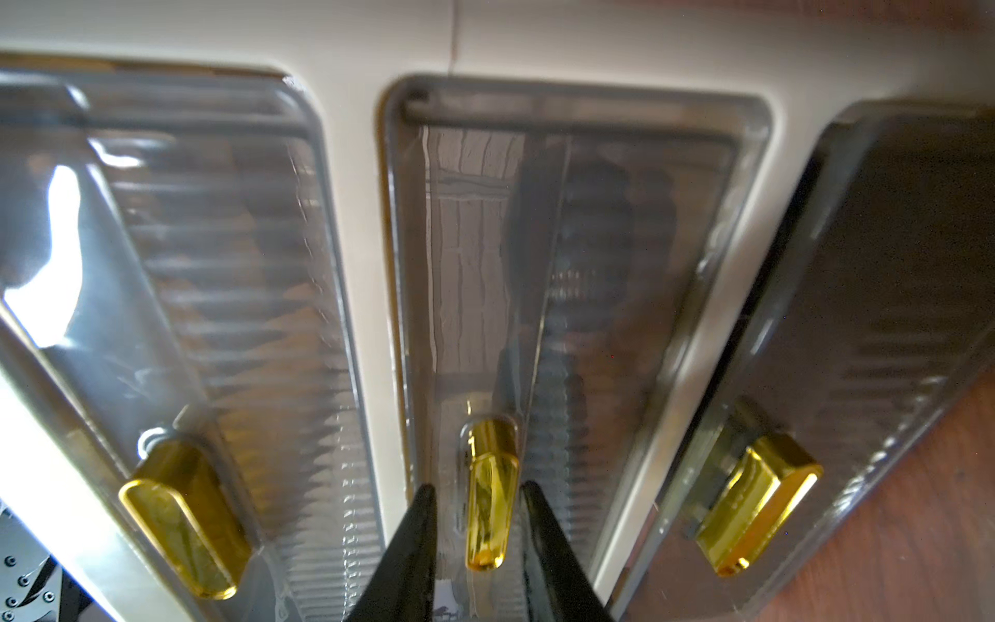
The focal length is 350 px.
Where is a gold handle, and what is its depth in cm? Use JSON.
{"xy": [775, 474], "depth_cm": 9.1}
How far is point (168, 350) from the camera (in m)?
0.072
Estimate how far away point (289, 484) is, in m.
0.093
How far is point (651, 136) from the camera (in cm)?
6.0
